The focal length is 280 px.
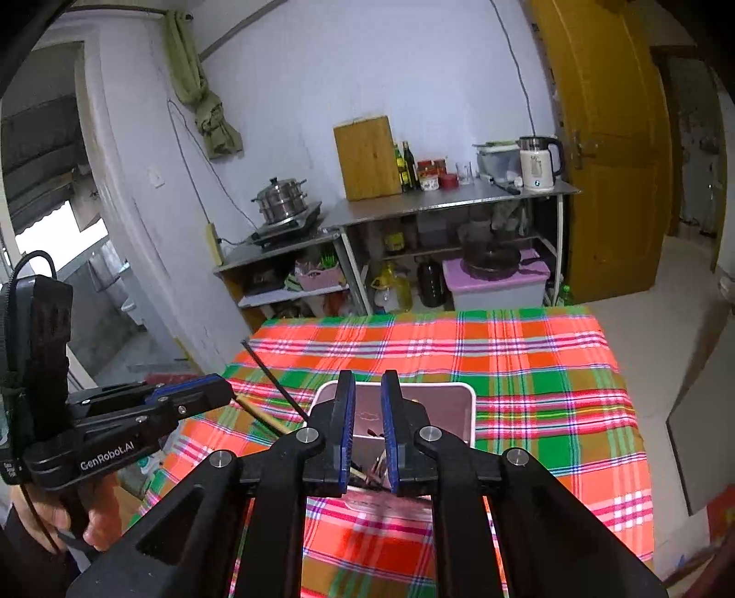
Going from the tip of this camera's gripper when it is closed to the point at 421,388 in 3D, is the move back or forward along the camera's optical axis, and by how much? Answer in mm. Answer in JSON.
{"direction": "forward", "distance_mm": 117}

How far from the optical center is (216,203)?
1.367 meters

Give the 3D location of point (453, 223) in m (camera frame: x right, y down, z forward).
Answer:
(0.477, -0.461, 1.440)

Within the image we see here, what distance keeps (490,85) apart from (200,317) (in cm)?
199.0

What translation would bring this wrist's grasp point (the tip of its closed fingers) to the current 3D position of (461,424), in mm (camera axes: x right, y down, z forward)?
(89, 71, 109)

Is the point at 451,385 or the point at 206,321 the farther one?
the point at 206,321

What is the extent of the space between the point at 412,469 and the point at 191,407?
0.140 metres

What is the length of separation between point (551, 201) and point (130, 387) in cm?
162.3

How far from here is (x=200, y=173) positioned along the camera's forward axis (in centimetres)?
123.4

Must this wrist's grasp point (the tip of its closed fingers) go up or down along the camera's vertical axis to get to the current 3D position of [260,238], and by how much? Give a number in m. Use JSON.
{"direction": "up", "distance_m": 0.379}

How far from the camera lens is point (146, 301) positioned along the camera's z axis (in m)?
1.509

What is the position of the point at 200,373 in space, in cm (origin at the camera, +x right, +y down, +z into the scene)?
(-99.0, 38.8, 145.6)

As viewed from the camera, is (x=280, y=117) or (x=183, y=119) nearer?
(x=183, y=119)

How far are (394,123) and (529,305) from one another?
3.882 feet

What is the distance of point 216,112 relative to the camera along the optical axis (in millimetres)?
1192

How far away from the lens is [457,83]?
1.086m

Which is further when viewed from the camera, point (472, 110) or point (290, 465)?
point (472, 110)

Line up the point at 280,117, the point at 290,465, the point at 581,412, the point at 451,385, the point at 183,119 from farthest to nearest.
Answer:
1. the point at 280,117
2. the point at 183,119
3. the point at 581,412
4. the point at 451,385
5. the point at 290,465

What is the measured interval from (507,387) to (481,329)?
0.492ft

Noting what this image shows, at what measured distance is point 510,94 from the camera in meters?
1.051

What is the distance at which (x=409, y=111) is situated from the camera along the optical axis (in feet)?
4.029

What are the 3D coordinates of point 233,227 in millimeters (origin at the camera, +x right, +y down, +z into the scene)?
(-797, -487, 1525)

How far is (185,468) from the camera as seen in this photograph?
36.1 cm

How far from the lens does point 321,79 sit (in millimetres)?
1172

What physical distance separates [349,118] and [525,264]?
3.940ft

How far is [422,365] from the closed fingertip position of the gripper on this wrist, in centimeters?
32.8

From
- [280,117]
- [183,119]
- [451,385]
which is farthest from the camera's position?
[280,117]
